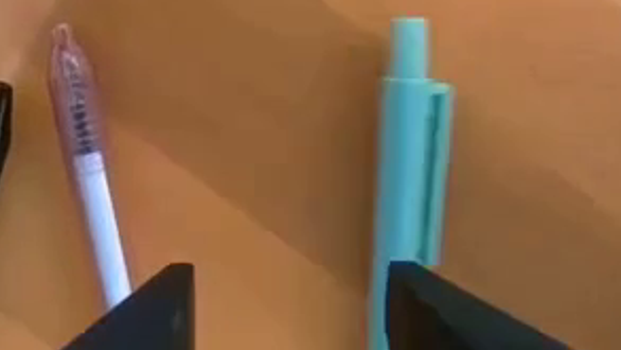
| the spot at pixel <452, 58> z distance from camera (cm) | 14.1 |
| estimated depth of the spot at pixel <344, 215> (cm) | 14.7 |
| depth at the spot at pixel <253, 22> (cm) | 13.7 |
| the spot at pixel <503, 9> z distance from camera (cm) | 14.0 |
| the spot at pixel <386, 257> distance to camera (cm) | 14.6 |
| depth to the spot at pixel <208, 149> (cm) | 14.2 |
